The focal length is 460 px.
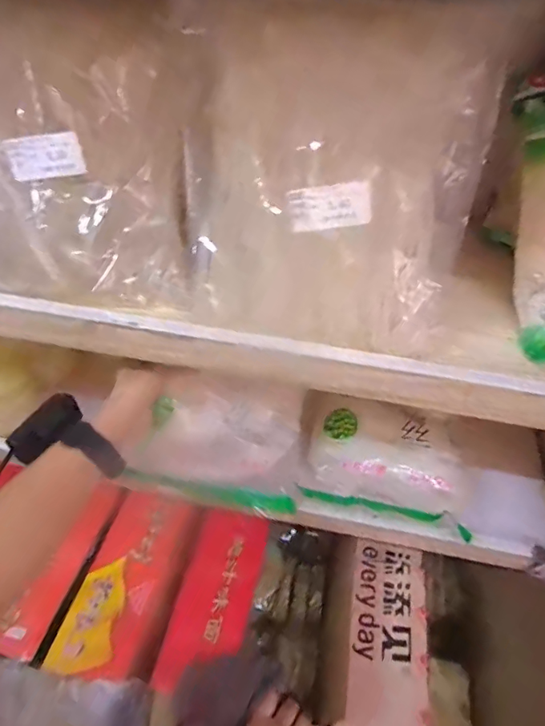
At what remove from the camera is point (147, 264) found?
416 mm

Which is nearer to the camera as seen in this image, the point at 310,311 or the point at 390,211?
the point at 390,211

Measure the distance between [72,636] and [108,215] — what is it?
0.509m

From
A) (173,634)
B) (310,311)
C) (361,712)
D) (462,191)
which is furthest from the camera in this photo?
(173,634)

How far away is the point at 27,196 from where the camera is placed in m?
0.375

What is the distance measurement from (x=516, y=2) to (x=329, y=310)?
218mm

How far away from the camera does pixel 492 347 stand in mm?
406

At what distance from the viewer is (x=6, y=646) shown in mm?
541

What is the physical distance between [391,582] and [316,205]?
0.512 m

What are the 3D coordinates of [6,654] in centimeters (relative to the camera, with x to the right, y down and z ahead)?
(-30.9, 33.9, 53.7)

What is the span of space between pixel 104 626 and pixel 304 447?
1.124 ft

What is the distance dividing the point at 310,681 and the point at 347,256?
63.4 cm

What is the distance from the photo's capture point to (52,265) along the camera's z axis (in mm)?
410

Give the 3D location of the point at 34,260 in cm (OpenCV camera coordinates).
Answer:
(-20.9, -9.0, 40.6)

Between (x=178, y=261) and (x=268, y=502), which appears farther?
(x=268, y=502)

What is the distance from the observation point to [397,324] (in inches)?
14.81

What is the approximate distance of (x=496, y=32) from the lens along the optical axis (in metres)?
0.272

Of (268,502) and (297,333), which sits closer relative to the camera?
(297,333)

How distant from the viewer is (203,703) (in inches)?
20.04

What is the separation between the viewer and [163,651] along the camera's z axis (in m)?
0.579

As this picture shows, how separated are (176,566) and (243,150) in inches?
21.81

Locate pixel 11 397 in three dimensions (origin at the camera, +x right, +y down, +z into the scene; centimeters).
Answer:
(-34.7, 4.5, 61.4)

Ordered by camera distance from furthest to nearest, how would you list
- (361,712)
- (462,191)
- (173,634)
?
1. (173,634)
2. (361,712)
3. (462,191)
